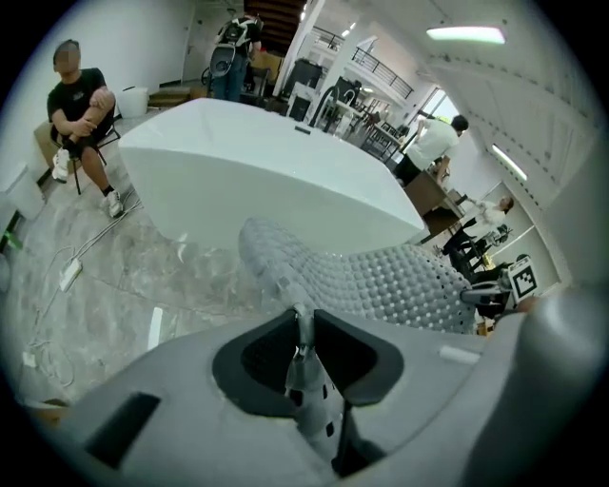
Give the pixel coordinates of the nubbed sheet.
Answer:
[400,286]

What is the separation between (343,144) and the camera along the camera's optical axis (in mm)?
914

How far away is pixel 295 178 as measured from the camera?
424 millimetres

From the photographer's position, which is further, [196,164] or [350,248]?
[350,248]

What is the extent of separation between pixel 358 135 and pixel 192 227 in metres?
4.282

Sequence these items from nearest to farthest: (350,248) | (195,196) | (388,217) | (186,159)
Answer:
(186,159) < (195,196) < (388,217) < (350,248)

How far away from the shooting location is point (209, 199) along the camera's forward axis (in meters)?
0.466

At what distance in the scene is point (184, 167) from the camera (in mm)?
348

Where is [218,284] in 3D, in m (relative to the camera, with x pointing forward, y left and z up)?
(0.680, 0.459, -0.237)

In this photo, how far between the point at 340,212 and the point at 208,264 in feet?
2.402

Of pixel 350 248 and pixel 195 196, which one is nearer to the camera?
pixel 195 196

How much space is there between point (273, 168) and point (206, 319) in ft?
2.406

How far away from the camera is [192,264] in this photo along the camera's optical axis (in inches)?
26.33

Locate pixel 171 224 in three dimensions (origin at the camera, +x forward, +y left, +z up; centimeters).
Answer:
(56.4, 66.4, 7.7)

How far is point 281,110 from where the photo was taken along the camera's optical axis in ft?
7.359

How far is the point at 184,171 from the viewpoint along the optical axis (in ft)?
1.175

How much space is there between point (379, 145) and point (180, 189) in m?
4.099

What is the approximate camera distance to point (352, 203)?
51.2 centimetres
